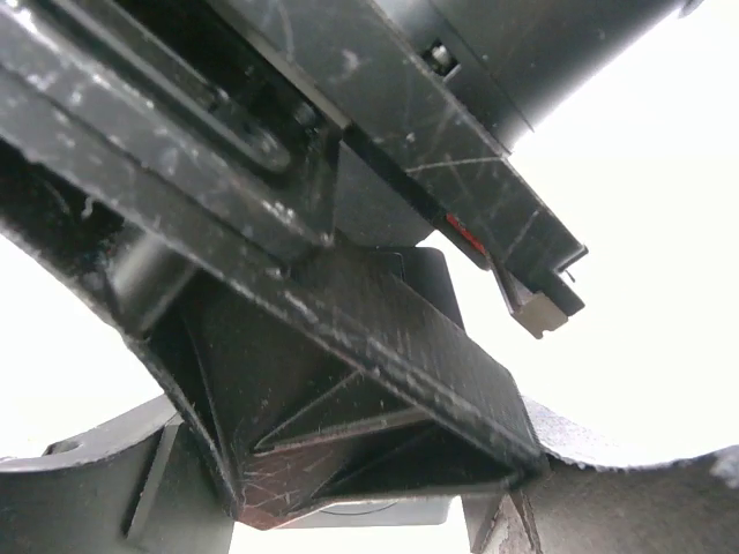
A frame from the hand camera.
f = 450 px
Length of the straight line joining point (x=95, y=58) and point (x=673, y=269)?
Options: 0.335 m | 0.555 m | 0.202 m
0.335 m
what depth is point (x=670, y=133) at
Options: 0.347 m | 0.742 m
0.347 m
How far apart, point to point, are point (x=670, y=133) and point (x=1, y=218)?
Options: 0.196 m | 0.135 m | 0.286 m | 0.418 m
0.418 m
Is point (x=494, y=305) less than 0.2 m away from where the picture was taken?
Options: No | Yes
No
